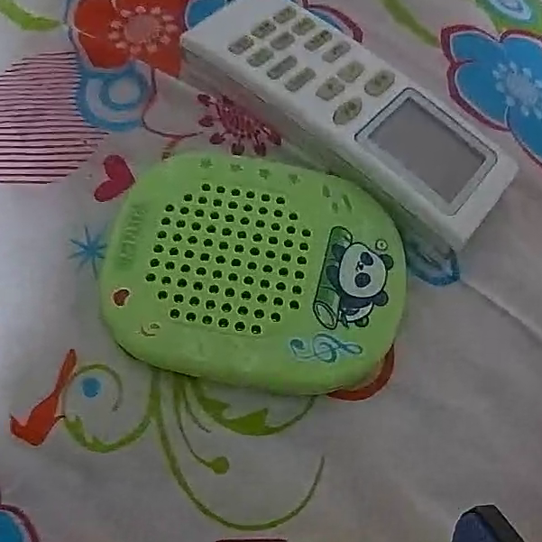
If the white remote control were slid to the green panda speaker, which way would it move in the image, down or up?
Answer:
down
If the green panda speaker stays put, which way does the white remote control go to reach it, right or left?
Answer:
left
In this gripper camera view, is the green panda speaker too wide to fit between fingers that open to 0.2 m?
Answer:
no
